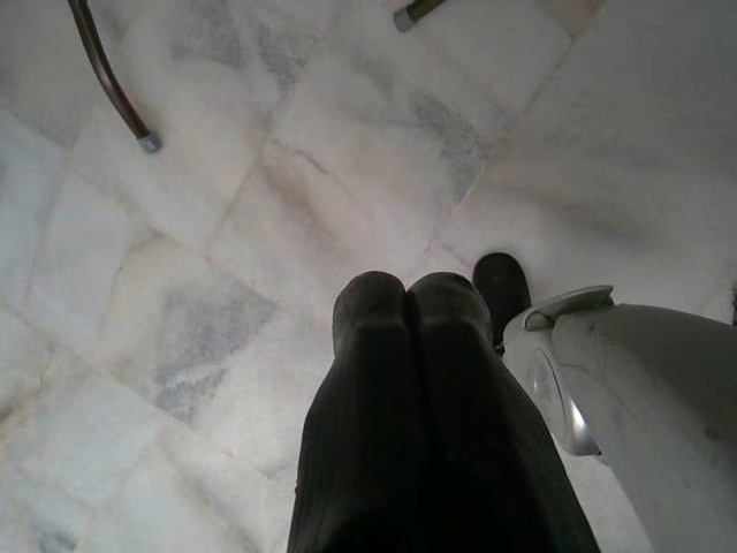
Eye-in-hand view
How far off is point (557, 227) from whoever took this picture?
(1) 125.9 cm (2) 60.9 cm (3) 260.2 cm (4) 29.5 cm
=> 2
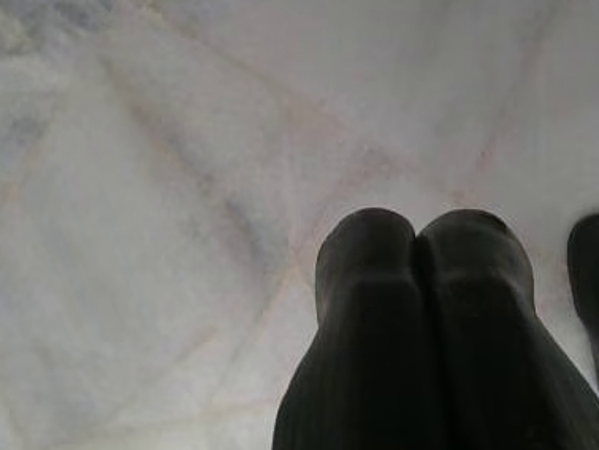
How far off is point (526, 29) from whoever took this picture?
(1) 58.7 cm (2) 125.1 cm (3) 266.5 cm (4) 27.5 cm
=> 1
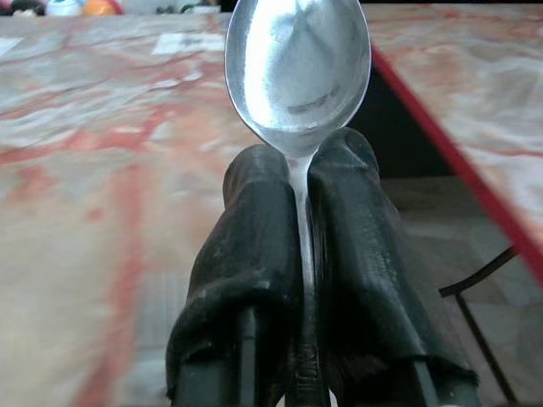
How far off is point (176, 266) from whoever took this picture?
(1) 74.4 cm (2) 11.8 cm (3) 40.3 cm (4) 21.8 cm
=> 4
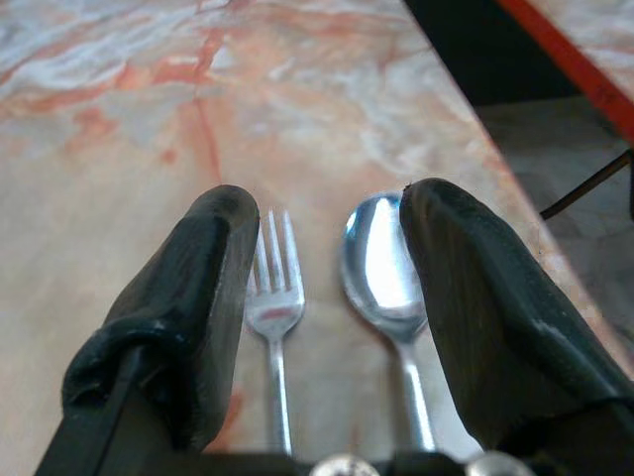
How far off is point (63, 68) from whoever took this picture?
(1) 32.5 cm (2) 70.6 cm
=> 1
